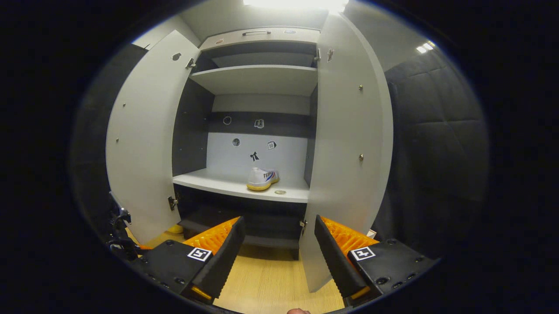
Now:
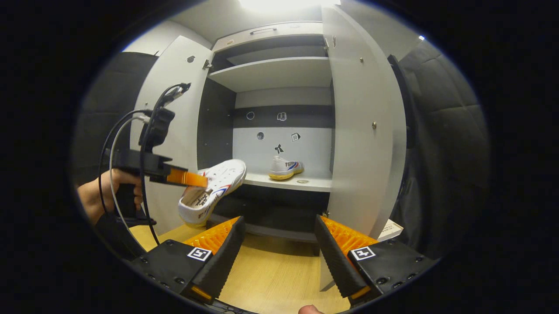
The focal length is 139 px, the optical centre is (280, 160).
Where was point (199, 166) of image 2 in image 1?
[174, 172]
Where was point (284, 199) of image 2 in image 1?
[259, 206]
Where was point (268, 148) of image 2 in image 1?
[244, 155]
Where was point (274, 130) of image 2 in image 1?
[250, 137]
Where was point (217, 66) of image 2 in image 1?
[200, 66]
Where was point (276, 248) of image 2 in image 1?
[256, 255]
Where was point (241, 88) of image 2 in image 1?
[221, 91]
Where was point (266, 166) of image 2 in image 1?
[242, 174]
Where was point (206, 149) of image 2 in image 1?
[181, 154]
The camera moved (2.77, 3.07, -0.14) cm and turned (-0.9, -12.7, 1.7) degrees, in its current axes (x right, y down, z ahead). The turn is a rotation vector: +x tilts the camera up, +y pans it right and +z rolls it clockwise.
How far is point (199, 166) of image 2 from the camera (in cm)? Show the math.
In image 1: (174, 172)
Lens distortion: too large to triangulate
Depth ≈ 46.9 cm
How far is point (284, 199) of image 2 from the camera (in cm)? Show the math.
In image 1: (259, 206)
Lens distortion: too large to triangulate
Depth ≈ 64.7 cm
